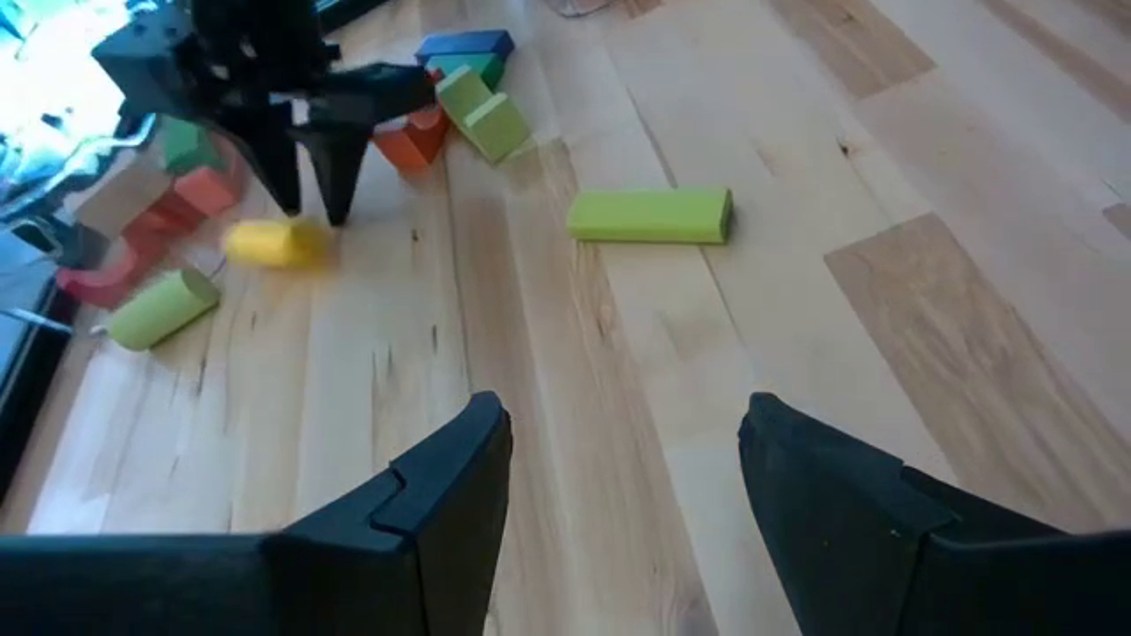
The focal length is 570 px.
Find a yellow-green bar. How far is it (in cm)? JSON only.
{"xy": [681, 214], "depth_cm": 25.6}
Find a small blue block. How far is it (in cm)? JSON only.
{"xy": [492, 41], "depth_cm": 38.6}
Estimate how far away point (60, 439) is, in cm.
36.6
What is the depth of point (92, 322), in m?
0.425
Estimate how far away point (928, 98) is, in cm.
25.5
